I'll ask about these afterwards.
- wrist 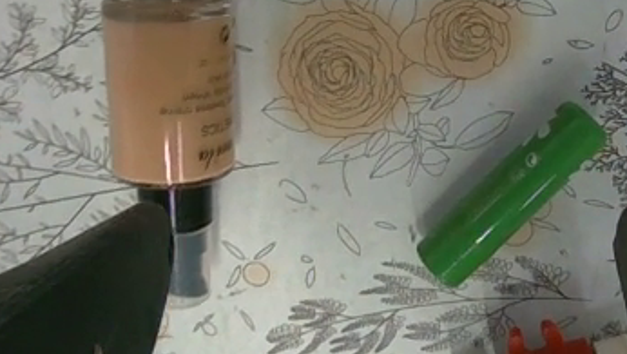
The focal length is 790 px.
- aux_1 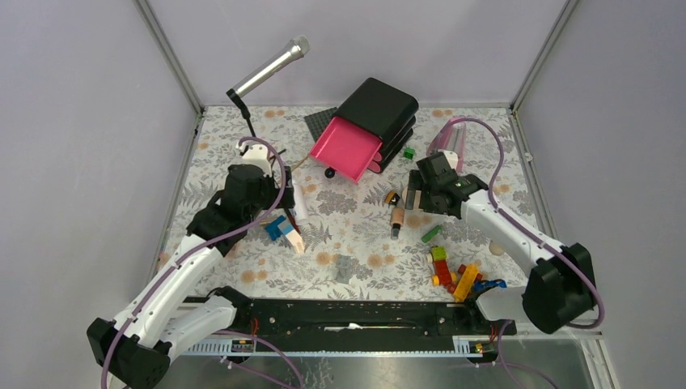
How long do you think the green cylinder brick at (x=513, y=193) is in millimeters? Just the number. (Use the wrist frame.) 69
